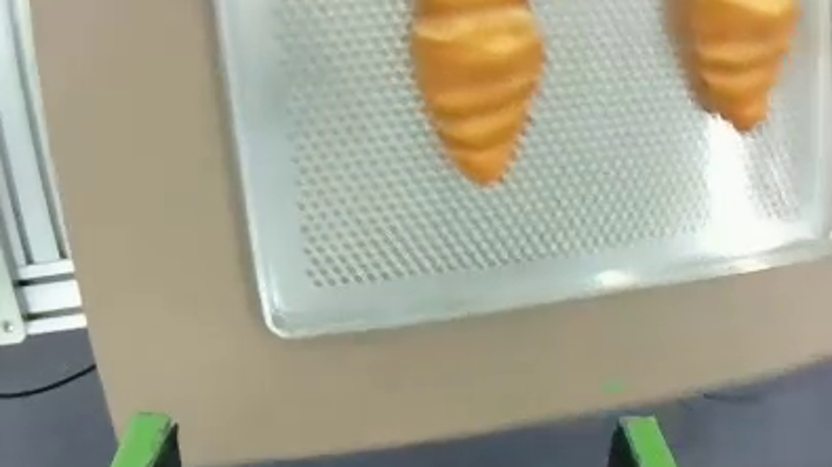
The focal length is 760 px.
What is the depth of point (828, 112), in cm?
47.8
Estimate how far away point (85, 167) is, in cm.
41.9
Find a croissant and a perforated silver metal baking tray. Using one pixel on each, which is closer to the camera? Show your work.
Croissant: pixel (477, 45), depth ~ 38.6 cm
Perforated silver metal baking tray: pixel (632, 190), depth ~ 47.1 cm
Depths: 38.6 < 47.1
Closer: croissant
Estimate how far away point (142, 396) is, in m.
0.464
